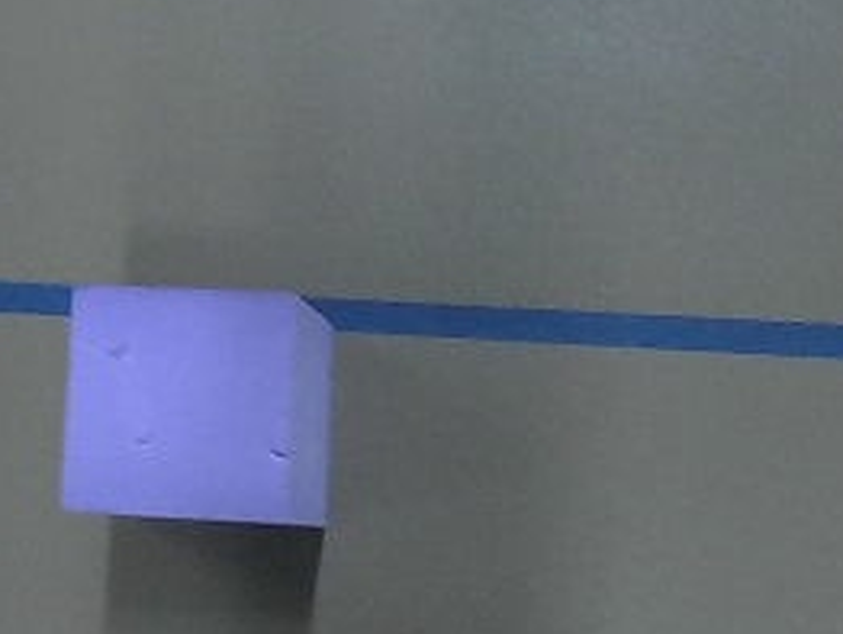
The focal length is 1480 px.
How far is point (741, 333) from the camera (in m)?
0.422
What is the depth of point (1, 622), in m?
0.441
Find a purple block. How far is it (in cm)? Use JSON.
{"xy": [197, 387], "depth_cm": 37.9}
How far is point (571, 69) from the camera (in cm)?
43.5
